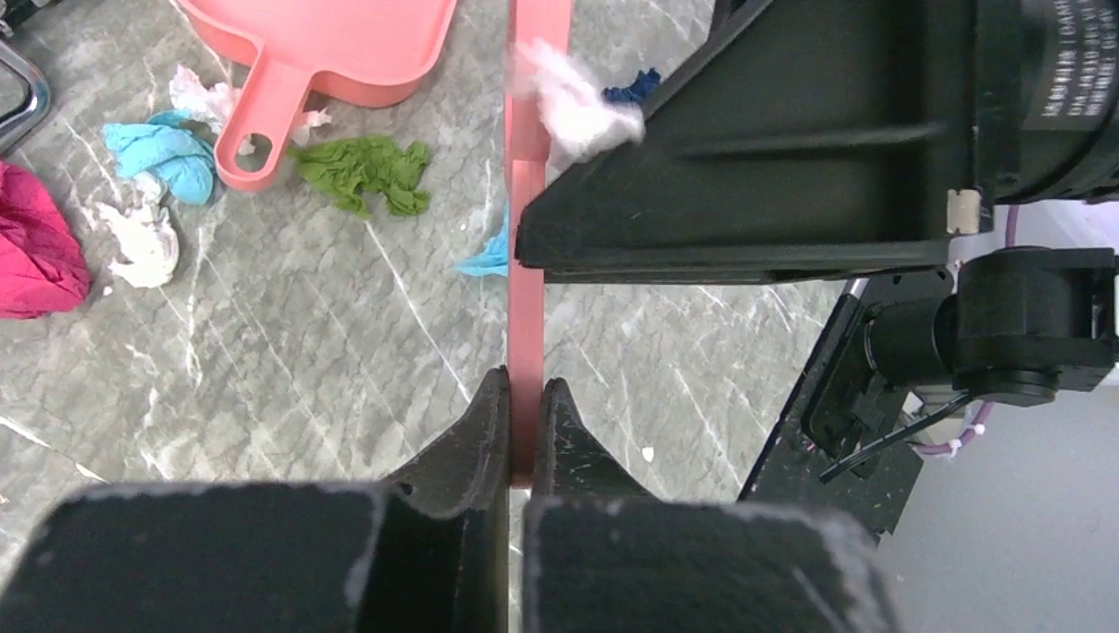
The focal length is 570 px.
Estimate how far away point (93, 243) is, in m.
0.273
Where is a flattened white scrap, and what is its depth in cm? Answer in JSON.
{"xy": [139, 240], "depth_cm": 27.0}
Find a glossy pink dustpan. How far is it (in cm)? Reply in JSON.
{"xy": [343, 40], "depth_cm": 33.1}
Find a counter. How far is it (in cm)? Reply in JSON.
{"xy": [330, 343], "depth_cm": 30.5}
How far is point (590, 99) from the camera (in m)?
0.101
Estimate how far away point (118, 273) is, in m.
0.268
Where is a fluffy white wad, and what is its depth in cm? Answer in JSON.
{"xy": [574, 106], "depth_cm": 10.0}
